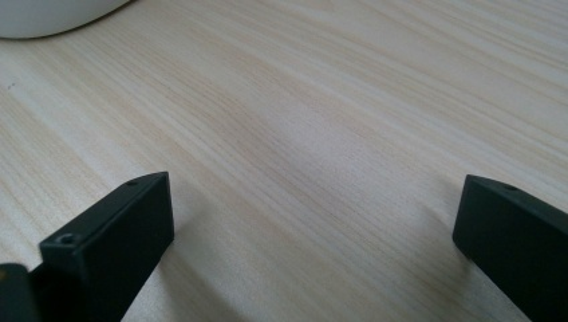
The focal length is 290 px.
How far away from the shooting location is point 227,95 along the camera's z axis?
0.408ft

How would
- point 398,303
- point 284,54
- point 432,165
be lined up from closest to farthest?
1. point 398,303
2. point 432,165
3. point 284,54

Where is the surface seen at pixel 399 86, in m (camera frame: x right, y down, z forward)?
(0.051, -0.032, 0.127)

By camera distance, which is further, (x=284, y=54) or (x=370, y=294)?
(x=284, y=54)

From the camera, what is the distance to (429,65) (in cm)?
13.3

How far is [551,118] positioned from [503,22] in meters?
0.058

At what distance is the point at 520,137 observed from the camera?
0.379 ft

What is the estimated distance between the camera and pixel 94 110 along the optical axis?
121 mm

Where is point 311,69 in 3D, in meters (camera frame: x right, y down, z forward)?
(0.013, -0.041, 0.131)

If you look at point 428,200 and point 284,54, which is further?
point 284,54

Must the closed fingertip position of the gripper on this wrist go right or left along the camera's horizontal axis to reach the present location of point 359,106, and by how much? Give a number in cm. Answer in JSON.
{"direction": "right", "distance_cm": 2.3}

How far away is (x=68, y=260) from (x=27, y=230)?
7.0cm

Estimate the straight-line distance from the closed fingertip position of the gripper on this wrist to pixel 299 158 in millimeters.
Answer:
8

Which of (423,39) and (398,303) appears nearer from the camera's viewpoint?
(398,303)

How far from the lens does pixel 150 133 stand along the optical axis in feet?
0.380

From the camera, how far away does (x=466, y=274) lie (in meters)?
0.093

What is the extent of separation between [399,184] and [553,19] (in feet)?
0.422

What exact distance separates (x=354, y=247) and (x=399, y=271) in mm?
16

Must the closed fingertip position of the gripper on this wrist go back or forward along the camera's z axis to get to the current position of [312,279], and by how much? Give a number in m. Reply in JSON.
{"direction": "back", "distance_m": 0.020}

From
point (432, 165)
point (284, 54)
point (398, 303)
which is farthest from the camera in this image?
point (284, 54)

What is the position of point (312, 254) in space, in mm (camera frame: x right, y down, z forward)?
(10, 31, 96)

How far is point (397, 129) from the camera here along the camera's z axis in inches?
4.61

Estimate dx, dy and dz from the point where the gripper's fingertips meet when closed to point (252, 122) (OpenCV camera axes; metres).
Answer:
(-0.021, -0.022, 0.006)

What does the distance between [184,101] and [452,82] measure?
11.7 cm

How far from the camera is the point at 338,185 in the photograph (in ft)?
0.349

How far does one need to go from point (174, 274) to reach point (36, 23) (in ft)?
0.419

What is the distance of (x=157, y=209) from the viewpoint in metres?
0.074
